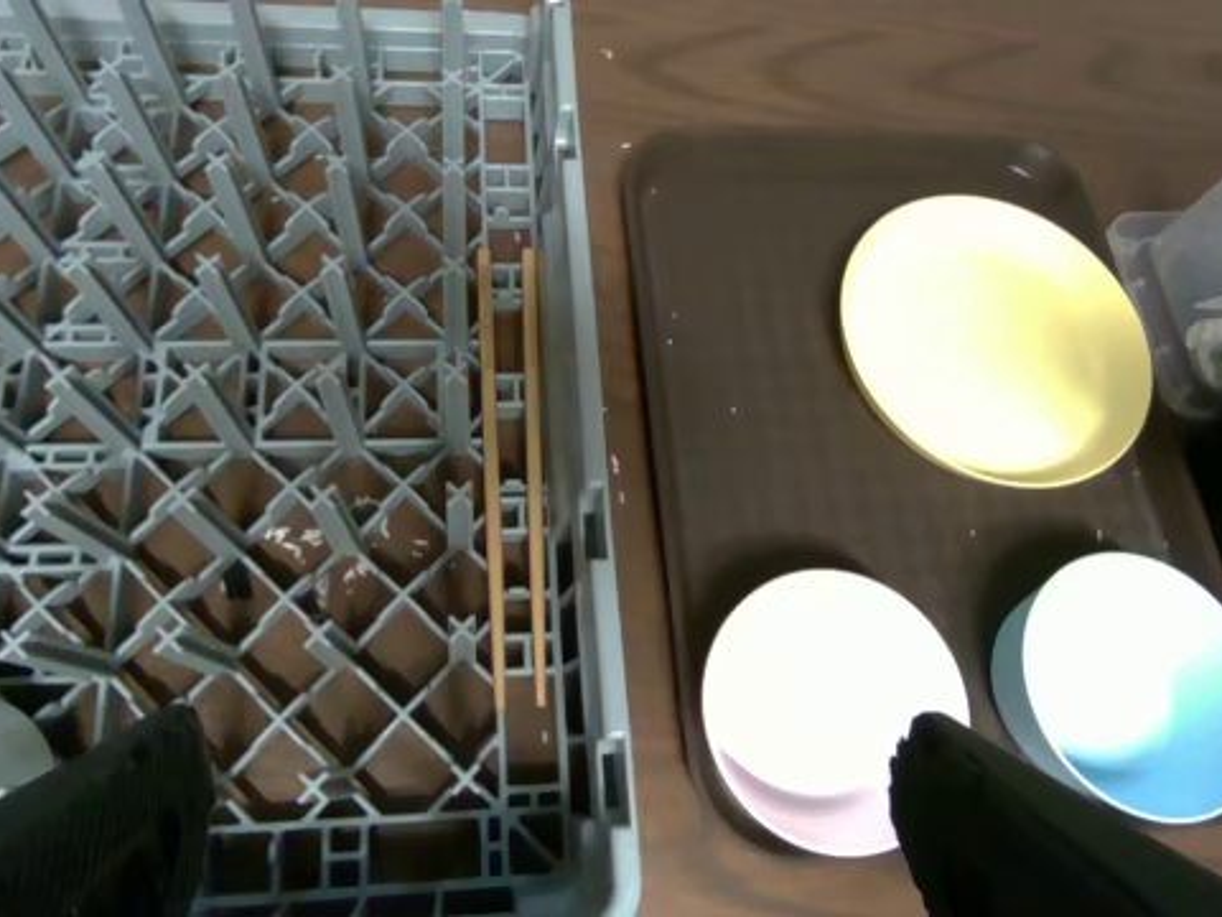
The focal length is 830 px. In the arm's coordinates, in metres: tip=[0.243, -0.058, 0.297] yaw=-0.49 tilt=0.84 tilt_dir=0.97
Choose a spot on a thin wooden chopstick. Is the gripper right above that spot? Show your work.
Thin wooden chopstick: at (530, 255)
Going straight down, the gripper lands at: (473, 775)
Error right in the picture: about 0.019 m
Error up in the picture: about 0.266 m
Picture right, in the arm's axes = (cos(yaw), sin(yaw)) = (cos(-0.49), sin(-0.49)) = (0.882, -0.471)
Picture up, in the arm's axes = (-sin(yaw), cos(yaw)) = (0.471, 0.882)
Move = error right * picture right + error up * picture up = 0.019 * (0.882, -0.471) + 0.266 * (0.471, 0.882) = (0.142, 0.226) m
Target = tip + move = (0.243, -0.058) + (0.142, 0.226) = (0.385, 0.168) m
Length of the move = sqrt(0.142^2 + 0.226^2) = 0.267 m
Lined up (within 0.02 m)? 0.267 >= 0.02, so no
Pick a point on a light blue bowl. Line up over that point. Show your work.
Light blue bowl: at (1129, 691)
Going straight down, the gripper lands at: (473, 775)
Error right in the picture: about 0.330 m
Error up in the picture: about 0.041 m
Picture right, in the arm's axes = (cos(yaw), sin(yaw)) = (cos(-0.49), sin(-0.49)) = (0.882, -0.471)
Picture up, in the arm's axes = (-sin(yaw), cos(yaw)) = (0.471, 0.882)
Move = error right * picture right + error up * picture up = 0.330 * (0.882, -0.471) + 0.041 * (0.471, 0.882) = (0.310, -0.119) m
Target = tip + move = (0.243, -0.058) + (0.310, -0.119) = (0.553, -0.177) m
Length of the move = sqrt(0.310^2 + (-0.119)^2) = 0.332 m
Lined up already (within 0.02 m)? 0.332 >= 0.02, so no
